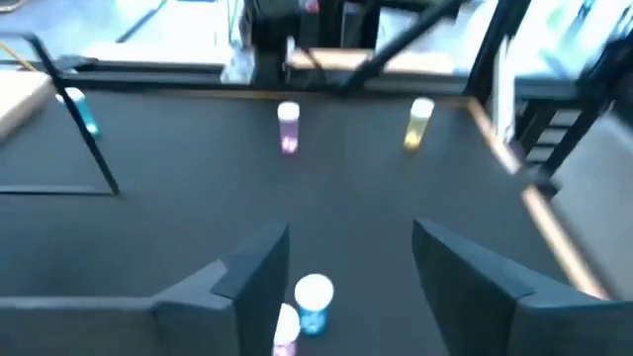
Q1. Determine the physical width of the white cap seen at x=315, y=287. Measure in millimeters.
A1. Probably around 29 millimeters.

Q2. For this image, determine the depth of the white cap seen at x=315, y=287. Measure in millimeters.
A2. That's 245 millimeters.

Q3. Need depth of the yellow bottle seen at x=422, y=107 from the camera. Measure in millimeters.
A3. Its depth is about 435 millimeters.

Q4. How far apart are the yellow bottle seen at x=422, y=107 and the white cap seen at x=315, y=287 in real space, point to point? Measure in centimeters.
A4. Looks like 30.0 centimeters.

